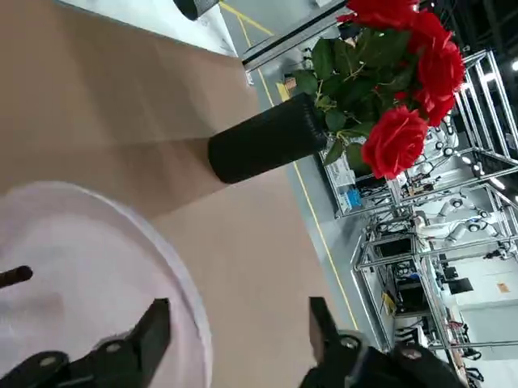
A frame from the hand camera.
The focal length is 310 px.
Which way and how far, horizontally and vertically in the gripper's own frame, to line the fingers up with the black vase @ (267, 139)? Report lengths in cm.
right 1.9 cm, then up 10.3 cm
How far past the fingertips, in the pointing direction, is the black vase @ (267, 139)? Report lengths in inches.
14.0 in
